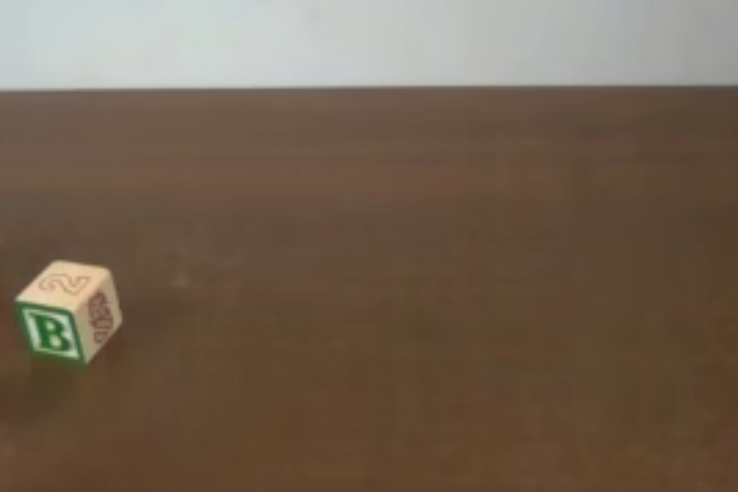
Input: Which way sideways should the green-marked block at pixel column 62, row 324 move so that it sits halfway across the photo horizontally?
Output: Right
Input: Is a gripper opening of 2 cm too small to fit around the green-marked block at pixel column 62, row 324? Return a boolean.
Output: True
